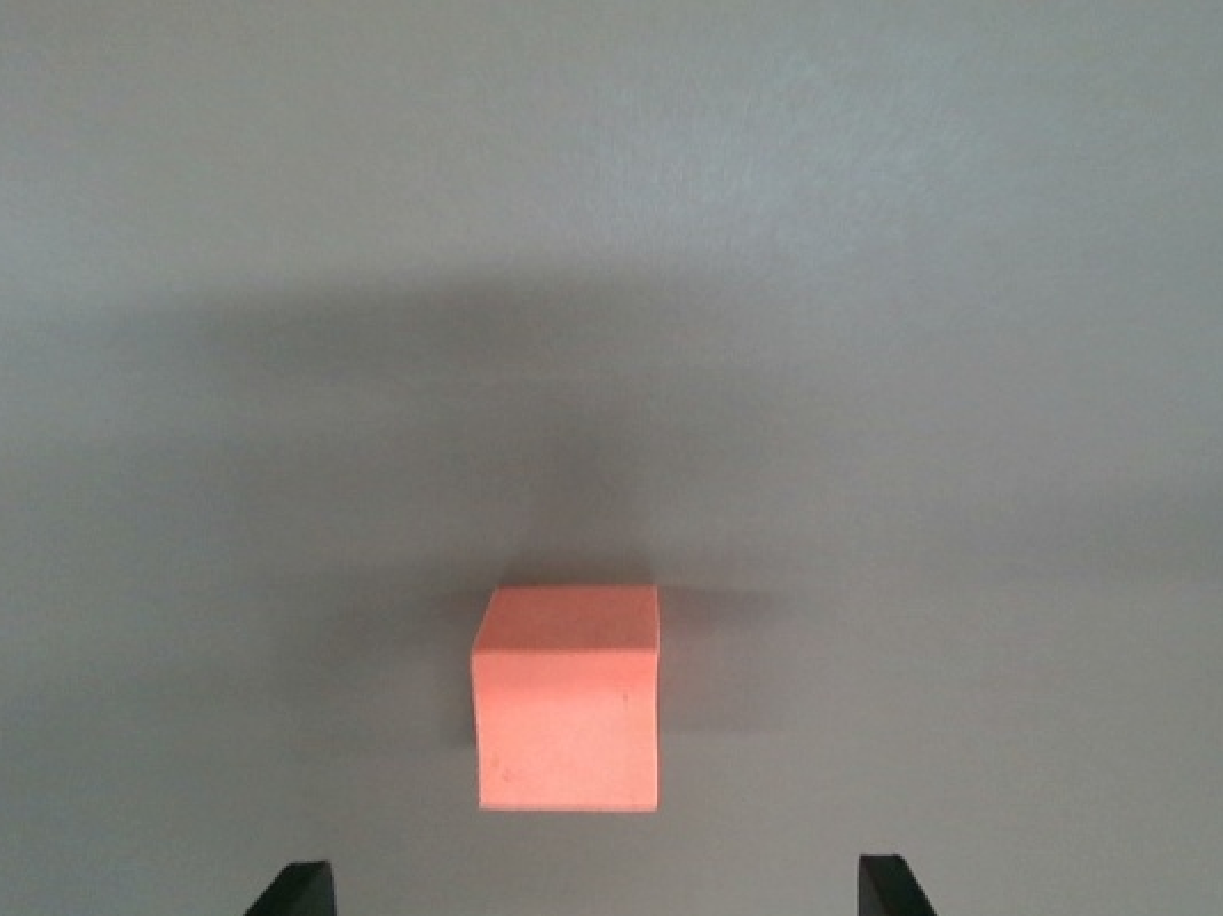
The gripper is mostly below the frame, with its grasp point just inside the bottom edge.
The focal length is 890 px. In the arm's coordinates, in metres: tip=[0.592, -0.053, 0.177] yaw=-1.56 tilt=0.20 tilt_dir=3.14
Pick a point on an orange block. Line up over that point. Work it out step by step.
Orange block: pixel (566, 656)
Spot straight below the gripper: (623, 561)
Gap right in the image ≈ -0.017 m
Gap up in the image ≈ -0.010 m
Image right, in the arm's axes = (cos(yaw), sin(yaw)) = (cos(-1.56), sin(-1.56)) = (0.011, -1.000)
Image up, in the arm's axes = (-sin(yaw), cos(yaw)) = (1.000, 0.011)
Move = gap right × image right + gap up × image up = -0.017 × (0.011, -1.000) + (-0.010) × (1.000, 0.011) = (-0.010, 0.017) m
Target = tip + move = (0.592, -0.053) + (-0.010, 0.017) = (0.582, -0.036) m
Length of the move = √((-0.010)² + 0.017²) = 0.01972 m
Lined up before moving (within 0.02 m)? 0.01972 < 0.02, so yes
